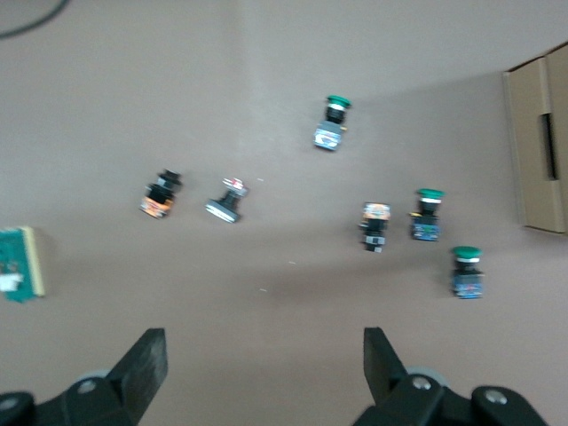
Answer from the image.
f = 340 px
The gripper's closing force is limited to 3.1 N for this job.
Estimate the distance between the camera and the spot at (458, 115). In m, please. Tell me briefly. That's 0.53 m.
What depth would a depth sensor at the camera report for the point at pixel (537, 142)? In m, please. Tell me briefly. 0.48 m from the camera.
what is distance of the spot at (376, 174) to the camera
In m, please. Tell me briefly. 0.55 m or so.
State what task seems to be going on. The gripper seems to be about to pick up the small scattered items.
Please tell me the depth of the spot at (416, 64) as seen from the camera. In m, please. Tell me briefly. Its depth is about 0.52 m.
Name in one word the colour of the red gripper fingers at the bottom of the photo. Black
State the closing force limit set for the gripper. The closing force limit is 3.1 N.
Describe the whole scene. Six small bottle-like items with dark sections and printed labels lie scattered on a plain grayish surface, and some of them have green caps. A tan box-like object is at the right edge and a teal and cream item is at the left edge. Two black gripper fingers reach in from the bottom.
